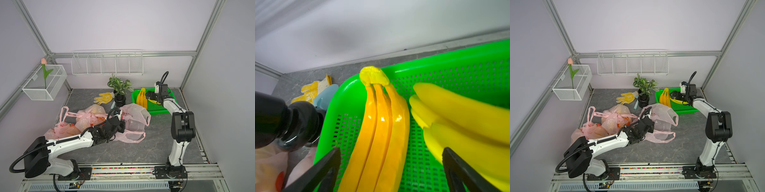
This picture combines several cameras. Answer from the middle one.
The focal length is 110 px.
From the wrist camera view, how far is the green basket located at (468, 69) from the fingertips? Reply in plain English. Around 6 in to the green basket located at (468, 69).
